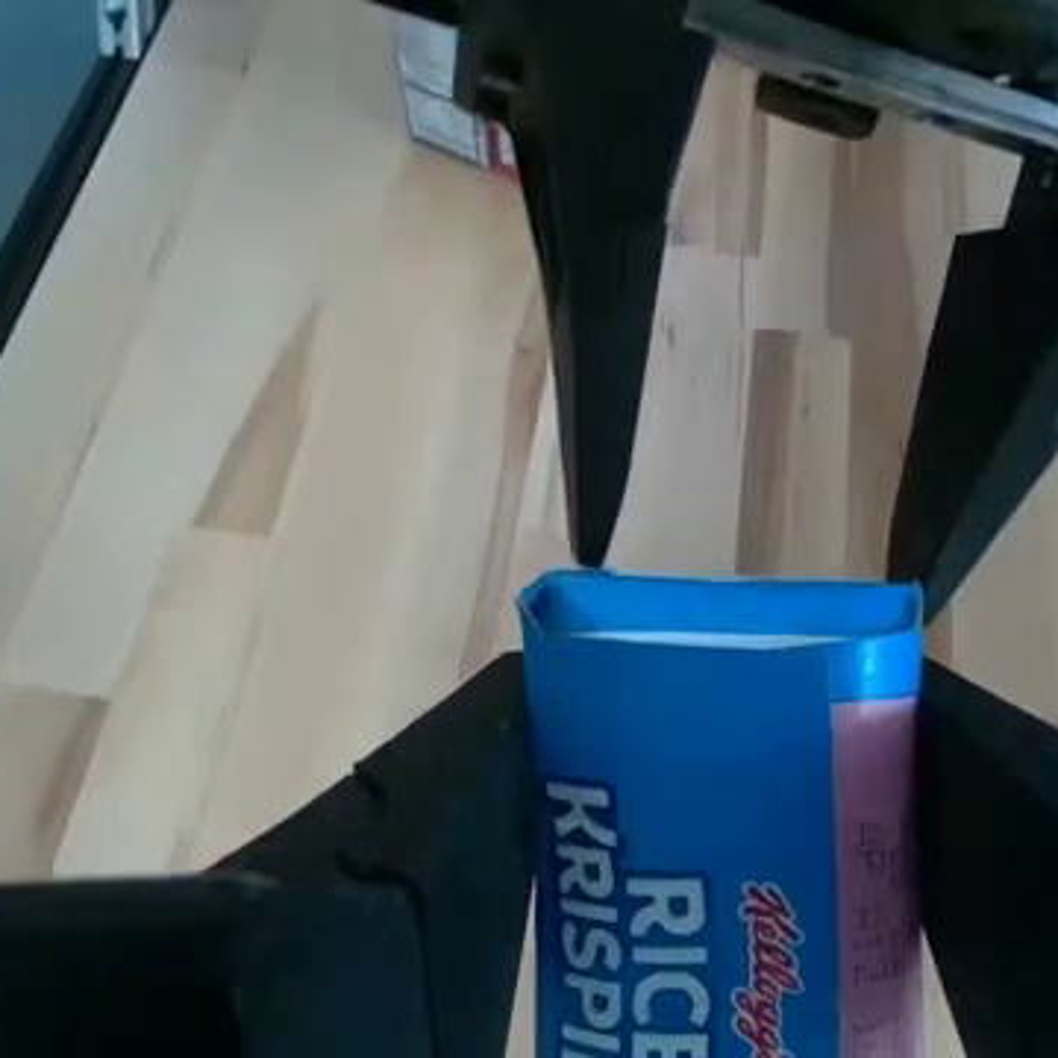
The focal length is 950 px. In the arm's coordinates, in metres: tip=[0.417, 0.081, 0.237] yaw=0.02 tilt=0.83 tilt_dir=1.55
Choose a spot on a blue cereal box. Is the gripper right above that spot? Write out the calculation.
Blue cereal box: pixel (718, 689)
Where the gripper would land: (728, 690)
Error right in the image ≈ -0.004 m
Error up in the image ≈ -0.007 m
Image right, in the arm's axes = (cos(yaw), sin(yaw)) = (cos(0.02), sin(0.02)) = (1.000, 0.020)
Image up, in the arm's axes = (-sin(yaw), cos(yaw)) = (-0.020, 1.000)
Move = error right × image right + error up × image up = -0.004 × (1.000, 0.020) + (-0.007) × (-0.020, 1.000) = (-0.004, -0.007) m
Target = tip + move = (0.417, 0.081) + (-0.004, -0.007) = (0.413, 0.074) m
Distance to move = √((-0.004)² + (-0.007)²) = 0.008 m
Lined up (within 0.02 m)? 0.008 < 0.02, so yes
